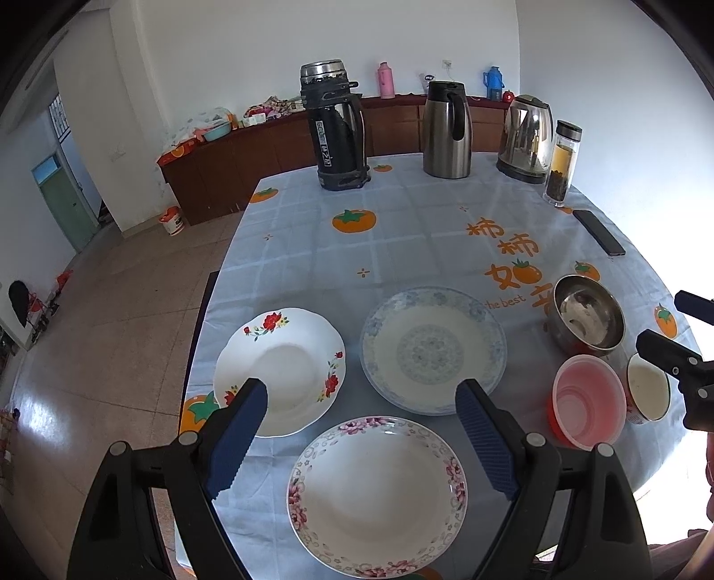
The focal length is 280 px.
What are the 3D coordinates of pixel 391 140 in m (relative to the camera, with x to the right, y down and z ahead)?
(0.270, -1.417, 2.016)

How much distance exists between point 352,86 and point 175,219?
2.831 meters

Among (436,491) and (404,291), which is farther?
(404,291)

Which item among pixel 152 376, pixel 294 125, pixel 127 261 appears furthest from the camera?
pixel 127 261

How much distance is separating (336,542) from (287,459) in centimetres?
11.2

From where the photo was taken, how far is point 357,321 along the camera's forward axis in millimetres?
381

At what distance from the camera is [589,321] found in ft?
0.975

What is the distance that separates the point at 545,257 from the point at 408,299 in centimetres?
29.3

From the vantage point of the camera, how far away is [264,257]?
50.5 cm

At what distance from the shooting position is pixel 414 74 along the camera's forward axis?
1.808 metres

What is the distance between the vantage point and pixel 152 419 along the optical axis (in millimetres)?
1164

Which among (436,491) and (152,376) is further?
(152,376)

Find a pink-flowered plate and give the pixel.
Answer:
(377, 493)

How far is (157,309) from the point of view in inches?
68.37

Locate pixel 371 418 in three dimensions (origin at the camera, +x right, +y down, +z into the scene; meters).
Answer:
(0.011, 0.113, 0.263)

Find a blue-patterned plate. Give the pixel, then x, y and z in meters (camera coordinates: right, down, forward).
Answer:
(433, 350), at (0.092, 0.054, 0.332)

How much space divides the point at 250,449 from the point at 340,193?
22.70 inches

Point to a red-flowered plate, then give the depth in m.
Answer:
(279,370), 0.344 m

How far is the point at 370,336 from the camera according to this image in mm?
336

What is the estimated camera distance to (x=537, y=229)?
1.526ft
